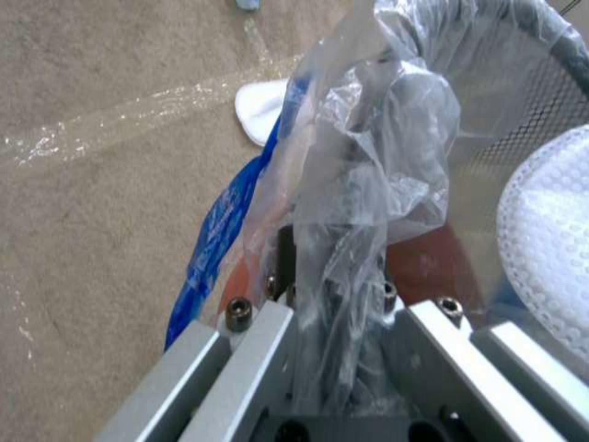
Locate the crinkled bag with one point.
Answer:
(362, 183)

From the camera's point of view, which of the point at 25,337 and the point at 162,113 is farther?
the point at 162,113

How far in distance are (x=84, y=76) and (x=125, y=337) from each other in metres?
0.28

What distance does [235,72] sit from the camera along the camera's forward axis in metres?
0.62

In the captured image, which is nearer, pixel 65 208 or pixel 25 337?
pixel 25 337

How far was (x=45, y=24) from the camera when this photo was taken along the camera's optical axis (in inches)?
16.02

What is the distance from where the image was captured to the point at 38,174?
356mm

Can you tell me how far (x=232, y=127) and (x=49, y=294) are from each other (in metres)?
0.35

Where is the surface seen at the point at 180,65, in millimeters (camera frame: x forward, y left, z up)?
(536, 208, 209)

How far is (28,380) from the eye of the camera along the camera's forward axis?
305mm

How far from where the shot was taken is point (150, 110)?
47.4cm

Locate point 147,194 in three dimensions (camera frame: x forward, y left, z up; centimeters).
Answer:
(43.5, 21.7, 2.9)

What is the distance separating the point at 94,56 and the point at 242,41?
12.26 inches

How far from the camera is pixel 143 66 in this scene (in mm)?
488

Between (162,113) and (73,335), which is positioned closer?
(73,335)

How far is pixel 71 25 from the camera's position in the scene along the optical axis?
0.43 meters

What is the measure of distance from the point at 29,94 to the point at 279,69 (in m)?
0.49

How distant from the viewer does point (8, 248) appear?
0.32 m
